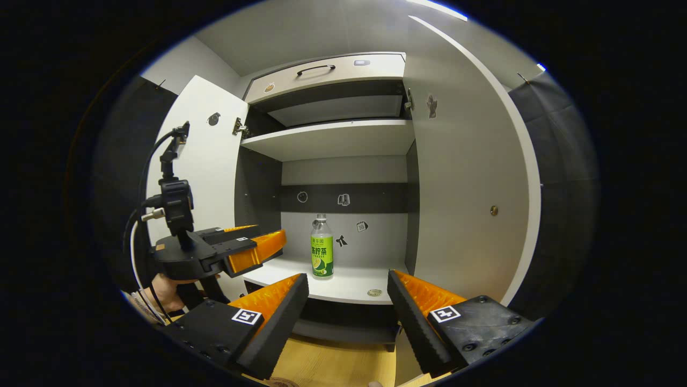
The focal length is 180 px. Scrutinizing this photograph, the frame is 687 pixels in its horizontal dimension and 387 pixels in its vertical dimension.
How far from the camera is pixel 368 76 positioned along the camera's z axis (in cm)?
33.6

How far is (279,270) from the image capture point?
47.5 cm

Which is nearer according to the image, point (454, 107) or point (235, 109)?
point (454, 107)

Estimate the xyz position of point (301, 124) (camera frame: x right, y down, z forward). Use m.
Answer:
(-0.179, -0.349, 0.647)

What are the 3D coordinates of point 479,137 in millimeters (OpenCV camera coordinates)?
(114, -57, 103)

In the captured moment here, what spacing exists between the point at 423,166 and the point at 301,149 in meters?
0.381

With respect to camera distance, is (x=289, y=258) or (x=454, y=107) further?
(x=289, y=258)

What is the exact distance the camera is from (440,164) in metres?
0.204

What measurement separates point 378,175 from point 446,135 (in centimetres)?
39.9

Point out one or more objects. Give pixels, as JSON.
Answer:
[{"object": "wooden floor", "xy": [333, 365]}]

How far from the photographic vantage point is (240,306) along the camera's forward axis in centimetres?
7.4

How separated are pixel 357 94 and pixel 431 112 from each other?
30.8 centimetres

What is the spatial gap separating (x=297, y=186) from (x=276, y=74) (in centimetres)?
47.6

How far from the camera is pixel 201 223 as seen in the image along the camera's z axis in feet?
0.930

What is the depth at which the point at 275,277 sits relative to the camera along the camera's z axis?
1.373 ft

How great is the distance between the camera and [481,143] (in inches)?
4.03

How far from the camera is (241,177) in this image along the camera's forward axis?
43.0cm

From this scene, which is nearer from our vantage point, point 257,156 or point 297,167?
point 257,156
